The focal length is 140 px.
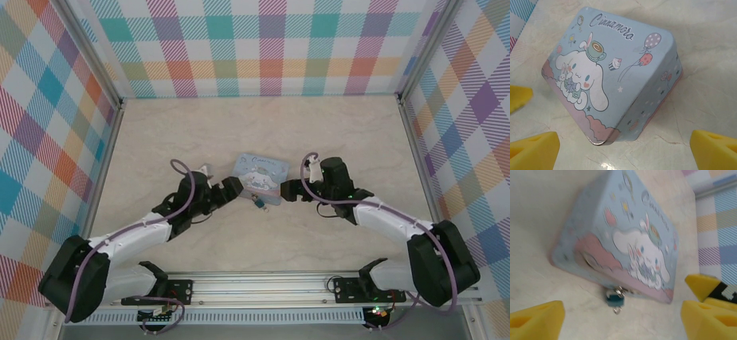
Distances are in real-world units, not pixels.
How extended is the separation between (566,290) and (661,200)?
0.354 metres

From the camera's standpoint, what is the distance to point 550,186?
165 mm

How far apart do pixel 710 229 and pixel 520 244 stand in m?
0.801

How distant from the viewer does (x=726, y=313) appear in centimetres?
7.1

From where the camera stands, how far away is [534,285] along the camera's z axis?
143 millimetres

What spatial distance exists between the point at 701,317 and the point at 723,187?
0.833 meters

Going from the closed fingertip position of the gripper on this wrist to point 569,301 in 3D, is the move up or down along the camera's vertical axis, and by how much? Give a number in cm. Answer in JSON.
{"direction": "down", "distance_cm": 2.1}

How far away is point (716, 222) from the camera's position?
2.272 ft

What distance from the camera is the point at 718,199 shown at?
70.4cm

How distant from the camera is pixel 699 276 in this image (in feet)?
0.884

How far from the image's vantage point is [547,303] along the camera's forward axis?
84 mm

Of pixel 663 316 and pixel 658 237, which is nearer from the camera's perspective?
pixel 658 237

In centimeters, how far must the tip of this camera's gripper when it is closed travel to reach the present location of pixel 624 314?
16.1

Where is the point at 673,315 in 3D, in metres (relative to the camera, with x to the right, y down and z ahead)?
(0.146, 0.168, 0.387)

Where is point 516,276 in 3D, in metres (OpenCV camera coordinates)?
(-0.101, 0.020, 0.132)

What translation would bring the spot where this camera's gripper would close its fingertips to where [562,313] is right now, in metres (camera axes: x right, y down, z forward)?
(-0.040, 0.004, 0.000)

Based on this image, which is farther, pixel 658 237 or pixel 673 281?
pixel 673 281

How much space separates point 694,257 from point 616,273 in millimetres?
558

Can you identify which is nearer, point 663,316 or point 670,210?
point 663,316

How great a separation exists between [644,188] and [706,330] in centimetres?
16.5

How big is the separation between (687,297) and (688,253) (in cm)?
17.0

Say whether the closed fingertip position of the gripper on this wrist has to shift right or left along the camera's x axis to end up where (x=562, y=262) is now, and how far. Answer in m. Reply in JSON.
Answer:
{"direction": "left", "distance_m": 0.059}

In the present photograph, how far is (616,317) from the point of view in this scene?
0.736 feet

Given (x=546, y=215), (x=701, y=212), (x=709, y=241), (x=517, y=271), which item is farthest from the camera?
(x=701, y=212)

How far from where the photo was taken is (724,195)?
689 millimetres

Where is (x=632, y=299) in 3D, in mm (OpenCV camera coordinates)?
(21, 81, 260)

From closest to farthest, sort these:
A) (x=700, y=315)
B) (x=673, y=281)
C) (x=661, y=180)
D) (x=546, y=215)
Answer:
(x=700, y=315) → (x=546, y=215) → (x=673, y=281) → (x=661, y=180)
